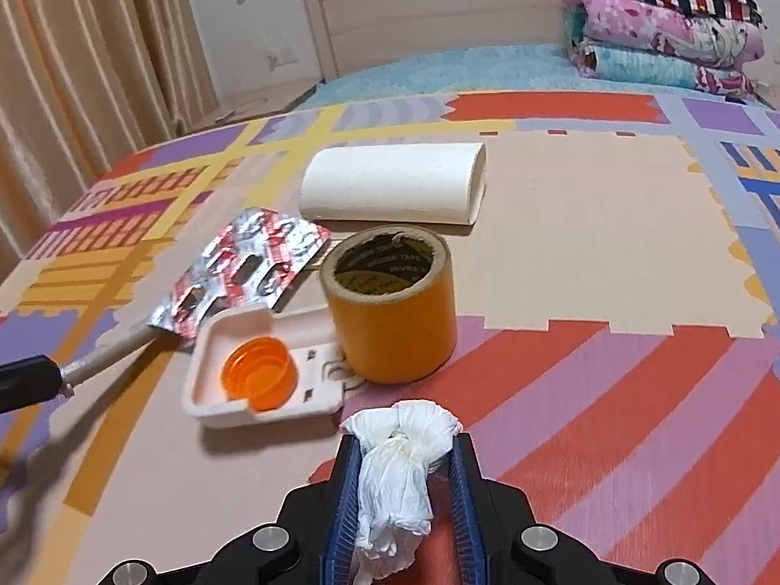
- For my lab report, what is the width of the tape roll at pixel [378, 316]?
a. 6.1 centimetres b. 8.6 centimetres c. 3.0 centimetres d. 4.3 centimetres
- d
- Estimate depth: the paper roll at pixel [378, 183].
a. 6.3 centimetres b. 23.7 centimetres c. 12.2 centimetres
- b
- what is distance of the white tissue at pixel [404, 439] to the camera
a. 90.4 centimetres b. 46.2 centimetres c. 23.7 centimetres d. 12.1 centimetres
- d
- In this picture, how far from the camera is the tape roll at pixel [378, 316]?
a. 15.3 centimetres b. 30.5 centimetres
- a
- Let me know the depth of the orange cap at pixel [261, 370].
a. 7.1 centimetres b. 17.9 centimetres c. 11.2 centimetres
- b
